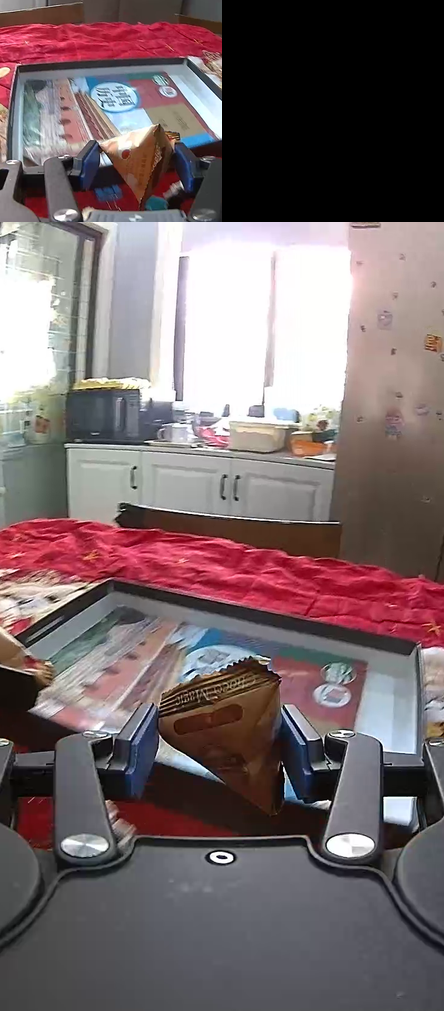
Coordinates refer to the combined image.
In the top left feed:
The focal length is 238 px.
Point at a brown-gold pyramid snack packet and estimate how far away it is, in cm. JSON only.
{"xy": [139, 160], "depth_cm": 13.0}
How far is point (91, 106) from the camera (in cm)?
35.1
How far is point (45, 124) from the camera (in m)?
0.30
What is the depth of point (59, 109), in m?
0.33
